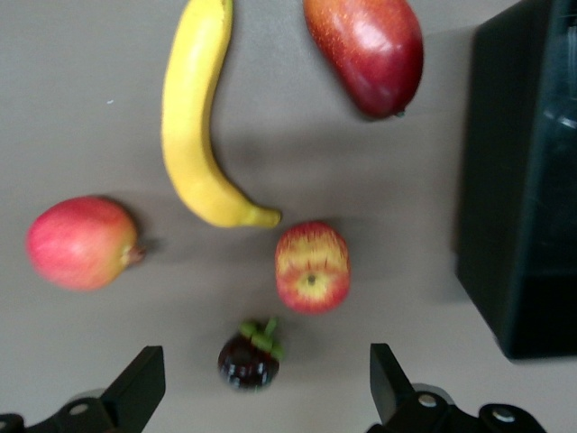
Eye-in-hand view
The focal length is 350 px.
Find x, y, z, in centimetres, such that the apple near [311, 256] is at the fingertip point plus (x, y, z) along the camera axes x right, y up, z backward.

(2.6, 3.3, -11.5)

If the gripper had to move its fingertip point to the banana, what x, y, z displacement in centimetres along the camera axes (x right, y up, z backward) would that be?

(-6.2, 9.0, -11.8)

